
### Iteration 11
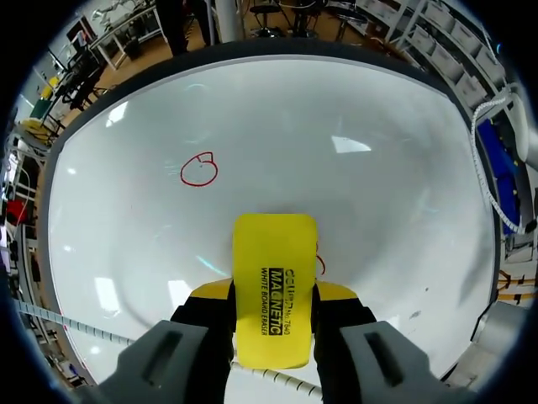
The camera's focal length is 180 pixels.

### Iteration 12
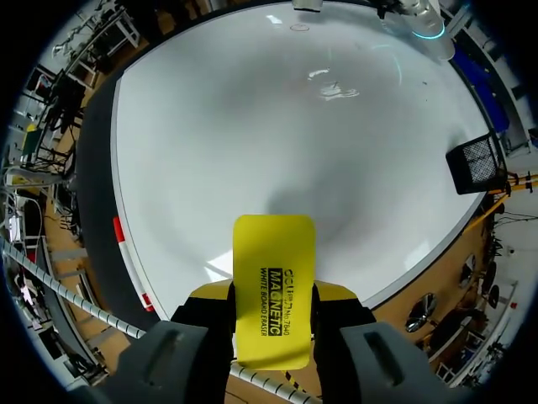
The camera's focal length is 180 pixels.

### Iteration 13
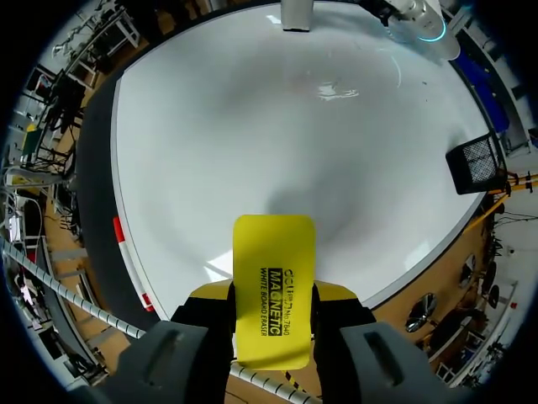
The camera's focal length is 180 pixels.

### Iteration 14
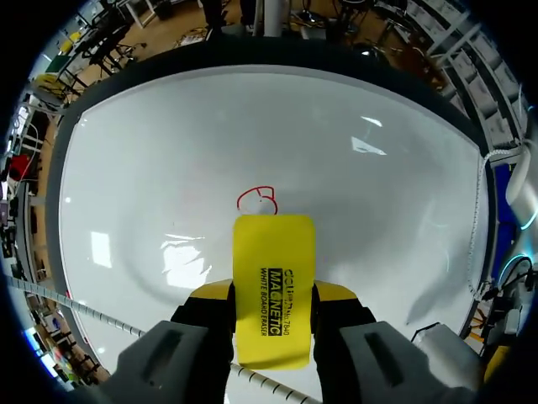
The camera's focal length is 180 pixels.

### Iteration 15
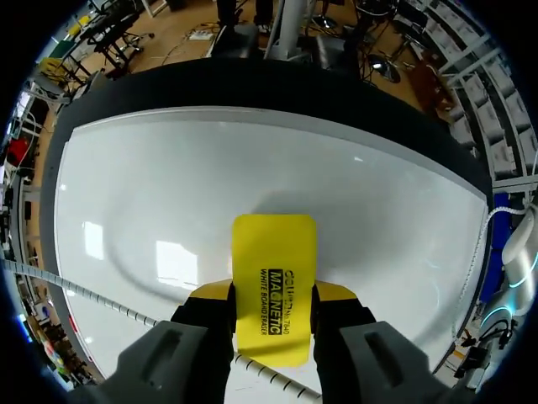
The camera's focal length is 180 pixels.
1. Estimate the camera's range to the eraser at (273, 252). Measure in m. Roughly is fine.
0.10 metres.
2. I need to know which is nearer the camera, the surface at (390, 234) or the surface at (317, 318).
The surface at (317, 318).
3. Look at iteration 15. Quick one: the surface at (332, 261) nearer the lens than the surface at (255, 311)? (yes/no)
No.
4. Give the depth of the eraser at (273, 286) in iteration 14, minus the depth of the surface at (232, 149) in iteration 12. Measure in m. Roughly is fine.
-0.09 metres.
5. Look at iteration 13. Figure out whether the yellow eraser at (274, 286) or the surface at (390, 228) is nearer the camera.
The yellow eraser at (274, 286).
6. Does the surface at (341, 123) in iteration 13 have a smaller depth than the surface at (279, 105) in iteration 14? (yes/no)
No.
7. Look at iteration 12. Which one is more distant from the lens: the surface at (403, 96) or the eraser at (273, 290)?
The surface at (403, 96).
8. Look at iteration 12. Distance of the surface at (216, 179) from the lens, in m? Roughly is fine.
0.18 metres.
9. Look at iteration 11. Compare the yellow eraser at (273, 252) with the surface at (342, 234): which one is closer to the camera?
The yellow eraser at (273, 252).
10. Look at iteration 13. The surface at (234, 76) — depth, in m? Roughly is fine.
0.19 metres.
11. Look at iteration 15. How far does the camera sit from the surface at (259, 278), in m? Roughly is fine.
0.09 metres.
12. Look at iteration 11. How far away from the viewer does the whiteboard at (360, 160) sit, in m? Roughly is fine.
0.14 metres.
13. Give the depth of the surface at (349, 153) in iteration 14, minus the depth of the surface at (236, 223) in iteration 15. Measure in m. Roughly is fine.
0.05 metres.
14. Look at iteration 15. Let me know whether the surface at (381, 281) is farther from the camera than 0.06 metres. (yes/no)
Yes.
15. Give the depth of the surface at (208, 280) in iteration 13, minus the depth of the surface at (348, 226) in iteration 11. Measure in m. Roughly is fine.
0.05 metres.
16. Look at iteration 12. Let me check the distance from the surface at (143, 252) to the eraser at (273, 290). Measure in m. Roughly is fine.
0.19 metres.
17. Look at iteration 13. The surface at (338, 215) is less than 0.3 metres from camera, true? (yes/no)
Yes.
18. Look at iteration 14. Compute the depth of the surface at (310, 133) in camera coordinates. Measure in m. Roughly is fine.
0.15 metres.
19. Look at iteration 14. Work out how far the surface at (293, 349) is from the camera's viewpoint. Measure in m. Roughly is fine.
0.08 metres.
